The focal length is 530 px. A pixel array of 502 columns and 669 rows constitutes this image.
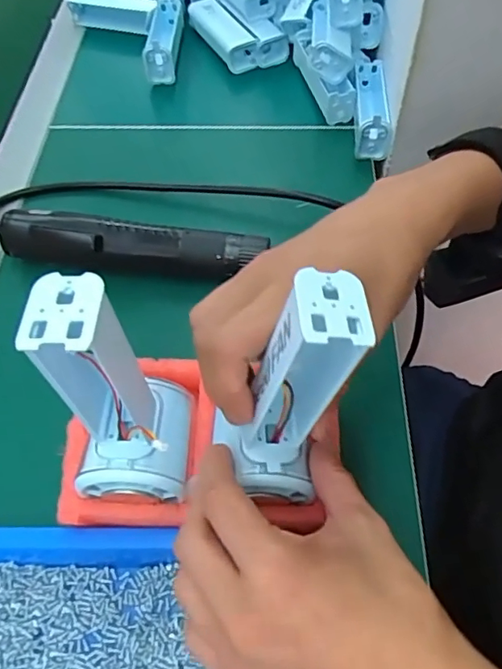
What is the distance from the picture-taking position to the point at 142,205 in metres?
0.453

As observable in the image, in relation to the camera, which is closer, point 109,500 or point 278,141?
point 109,500

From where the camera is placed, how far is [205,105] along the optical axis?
0.504m

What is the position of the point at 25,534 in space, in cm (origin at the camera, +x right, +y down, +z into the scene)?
(-11.8, 10.4, 27.8)

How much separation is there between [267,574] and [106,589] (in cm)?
13.4

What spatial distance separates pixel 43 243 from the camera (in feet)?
1.259

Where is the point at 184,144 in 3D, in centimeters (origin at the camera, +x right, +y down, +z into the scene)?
(-6.3, -18.2, 50.8)

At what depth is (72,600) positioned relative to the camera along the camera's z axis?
279mm

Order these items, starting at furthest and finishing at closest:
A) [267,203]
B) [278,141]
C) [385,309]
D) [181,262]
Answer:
[278,141] > [267,203] > [181,262] > [385,309]

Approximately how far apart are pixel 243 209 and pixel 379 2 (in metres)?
0.238

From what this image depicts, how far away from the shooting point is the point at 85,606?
278 millimetres

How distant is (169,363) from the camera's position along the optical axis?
310 mm

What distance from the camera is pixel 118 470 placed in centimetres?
24.9

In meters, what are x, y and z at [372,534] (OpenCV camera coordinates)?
(0.049, 0.082, 0.216)

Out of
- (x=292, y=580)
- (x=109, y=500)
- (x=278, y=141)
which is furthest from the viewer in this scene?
(x=278, y=141)

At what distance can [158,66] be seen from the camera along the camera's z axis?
0.523 metres

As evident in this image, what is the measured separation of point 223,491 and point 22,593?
0.477 feet

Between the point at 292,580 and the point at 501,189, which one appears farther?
the point at 501,189

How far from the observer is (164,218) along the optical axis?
1.490 feet

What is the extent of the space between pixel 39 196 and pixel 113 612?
0.330m

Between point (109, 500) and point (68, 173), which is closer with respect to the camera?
point (109, 500)

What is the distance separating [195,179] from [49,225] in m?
0.188

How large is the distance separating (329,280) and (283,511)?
13.2 centimetres
